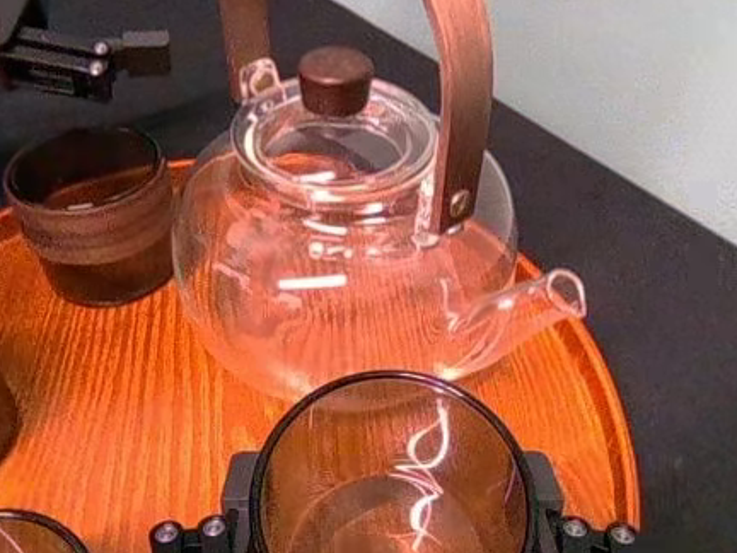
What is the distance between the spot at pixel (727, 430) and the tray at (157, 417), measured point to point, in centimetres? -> Just about 22.9 cm.
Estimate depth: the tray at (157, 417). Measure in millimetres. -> 271 mm, roughly.
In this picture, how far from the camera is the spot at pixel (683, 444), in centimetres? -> Estimated at 26.3 cm.
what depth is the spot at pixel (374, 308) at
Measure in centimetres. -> 23.5 cm, roughly.
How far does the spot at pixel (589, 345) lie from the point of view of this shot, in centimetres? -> Approximately 28.2 cm.
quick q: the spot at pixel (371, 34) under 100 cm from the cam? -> yes
